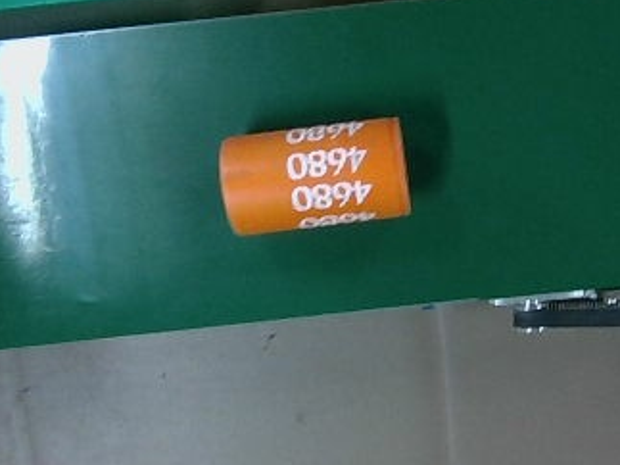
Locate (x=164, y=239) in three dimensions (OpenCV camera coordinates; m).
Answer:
(-0.070, 0.003, 0.443)

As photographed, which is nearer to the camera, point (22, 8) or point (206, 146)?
point (206, 146)

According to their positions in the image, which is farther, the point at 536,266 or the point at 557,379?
the point at 557,379

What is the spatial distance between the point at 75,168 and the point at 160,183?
4.0 centimetres

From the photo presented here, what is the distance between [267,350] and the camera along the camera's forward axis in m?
0.522

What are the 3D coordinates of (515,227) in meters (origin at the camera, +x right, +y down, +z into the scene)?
(0.100, -0.002, 0.423)

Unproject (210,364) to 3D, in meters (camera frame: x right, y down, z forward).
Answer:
(-0.057, 0.076, 0.527)

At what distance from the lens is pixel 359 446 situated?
0.528 meters

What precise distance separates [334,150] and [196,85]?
0.272 feet

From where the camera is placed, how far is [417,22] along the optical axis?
411mm

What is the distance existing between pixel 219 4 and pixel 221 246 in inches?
5.47

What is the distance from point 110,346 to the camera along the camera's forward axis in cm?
53.1

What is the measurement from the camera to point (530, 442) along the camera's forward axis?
1.694 feet

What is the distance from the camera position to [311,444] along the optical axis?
0.530m

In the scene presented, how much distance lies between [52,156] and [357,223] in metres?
0.148

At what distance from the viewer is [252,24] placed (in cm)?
42.0

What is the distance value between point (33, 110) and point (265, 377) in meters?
0.197

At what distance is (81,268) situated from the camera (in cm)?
44.9

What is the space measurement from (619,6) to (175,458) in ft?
1.165

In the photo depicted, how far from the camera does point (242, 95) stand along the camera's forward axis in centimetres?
42.7

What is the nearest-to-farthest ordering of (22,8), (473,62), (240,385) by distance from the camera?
(473,62) < (22,8) < (240,385)

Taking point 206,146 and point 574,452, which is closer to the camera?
point 206,146

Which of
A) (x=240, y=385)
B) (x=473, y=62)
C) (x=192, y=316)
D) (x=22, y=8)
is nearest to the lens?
(x=473, y=62)
